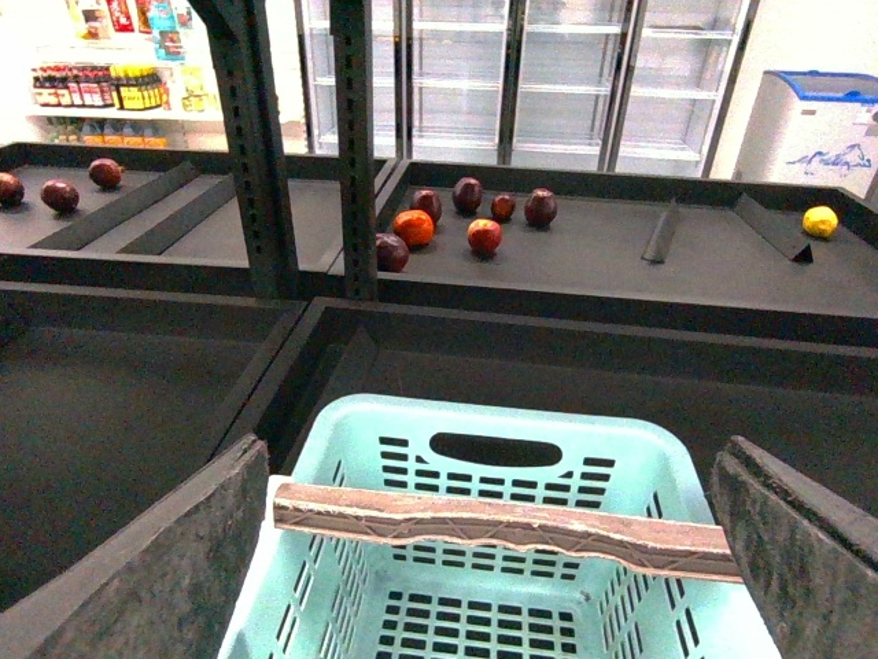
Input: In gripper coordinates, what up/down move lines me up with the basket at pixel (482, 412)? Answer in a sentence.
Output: The up/down offset of the basket at pixel (482, 412) from the tool axis, in the gripper frame, is 20.8 cm down.
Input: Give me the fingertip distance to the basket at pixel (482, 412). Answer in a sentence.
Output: The distance separating the basket at pixel (482, 412) from the fingertips is 34.9 cm.
